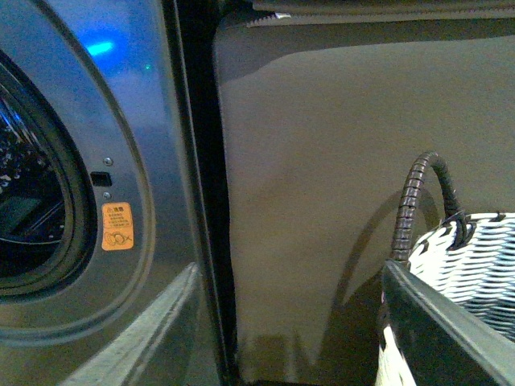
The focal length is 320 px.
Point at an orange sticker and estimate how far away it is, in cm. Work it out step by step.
Pixel: (117, 226)
Edge pixels: (103, 226), (133, 226)
Span in the image = 133 − 103 = 30 px
Real span ≈ 3.2 cm
Distance from the camera = focal length × real span / span in the image = 320 × 3.2 / 30 = 34.1 cm
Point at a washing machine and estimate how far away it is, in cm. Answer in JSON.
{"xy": [154, 161], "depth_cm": 28.4}
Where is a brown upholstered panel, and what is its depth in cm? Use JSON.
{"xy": [322, 161], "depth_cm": 28.5}
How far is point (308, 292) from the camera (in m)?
0.36
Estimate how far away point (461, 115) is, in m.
0.26
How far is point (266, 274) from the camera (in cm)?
36.1
